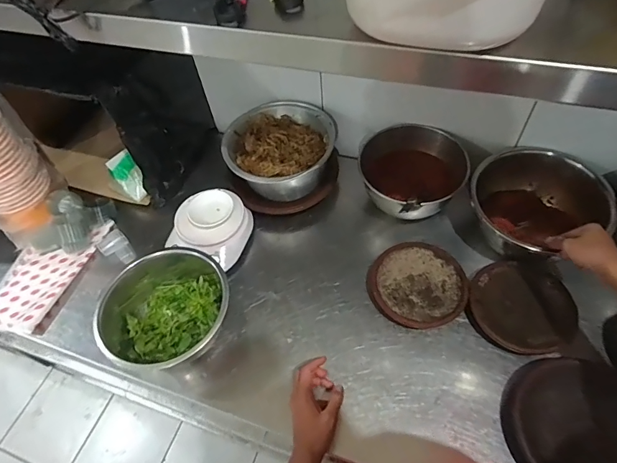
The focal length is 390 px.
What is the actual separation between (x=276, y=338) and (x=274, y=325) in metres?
0.024

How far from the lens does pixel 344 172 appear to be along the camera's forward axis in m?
0.916

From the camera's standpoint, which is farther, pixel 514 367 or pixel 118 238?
pixel 118 238

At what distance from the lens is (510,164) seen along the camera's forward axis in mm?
820

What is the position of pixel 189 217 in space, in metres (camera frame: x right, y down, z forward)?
(-0.234, -0.028, 0.774)

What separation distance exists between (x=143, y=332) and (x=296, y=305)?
274mm

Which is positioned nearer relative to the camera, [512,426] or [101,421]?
[512,426]

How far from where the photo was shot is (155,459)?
1.409 meters

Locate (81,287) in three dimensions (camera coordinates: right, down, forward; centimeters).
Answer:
(-44.9, 11.0, 77.7)

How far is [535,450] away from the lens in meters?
0.541

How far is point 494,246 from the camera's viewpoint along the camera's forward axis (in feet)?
2.411

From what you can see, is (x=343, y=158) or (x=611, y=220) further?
(x=343, y=158)

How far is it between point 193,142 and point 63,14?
418 mm

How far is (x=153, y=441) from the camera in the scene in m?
1.451

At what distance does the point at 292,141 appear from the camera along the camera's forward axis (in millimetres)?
839

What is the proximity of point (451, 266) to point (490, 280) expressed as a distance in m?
0.069

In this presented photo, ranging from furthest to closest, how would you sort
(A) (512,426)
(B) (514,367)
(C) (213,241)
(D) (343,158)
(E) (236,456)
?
(E) (236,456) > (D) (343,158) > (C) (213,241) > (B) (514,367) > (A) (512,426)

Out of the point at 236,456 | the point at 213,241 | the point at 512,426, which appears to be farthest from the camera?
the point at 236,456

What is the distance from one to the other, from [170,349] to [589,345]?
696 mm

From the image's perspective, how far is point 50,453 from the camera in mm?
1459

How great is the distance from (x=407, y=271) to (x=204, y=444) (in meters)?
1.084

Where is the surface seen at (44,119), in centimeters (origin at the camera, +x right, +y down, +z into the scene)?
(-66.6, -28.3, 99.3)

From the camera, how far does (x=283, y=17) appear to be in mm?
492
